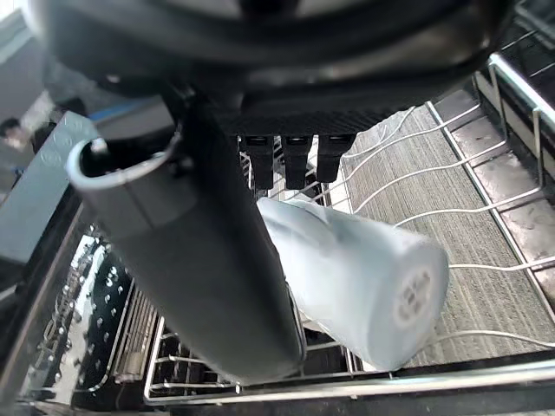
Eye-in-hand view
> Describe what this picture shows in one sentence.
A black gripper hovers over a wire rack that looks like part of a dishwasher, with a pale, translucent-looking cup lying on its side next to a dark cylindrical object.
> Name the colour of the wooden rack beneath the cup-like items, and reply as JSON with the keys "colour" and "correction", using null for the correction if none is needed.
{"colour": "silver-grey", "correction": "The rack is made of metal wire, not wood."}
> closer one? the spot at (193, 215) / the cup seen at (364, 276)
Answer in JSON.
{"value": "spot at (193, 215)"}
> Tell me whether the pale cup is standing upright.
No, it's tipped on its side.
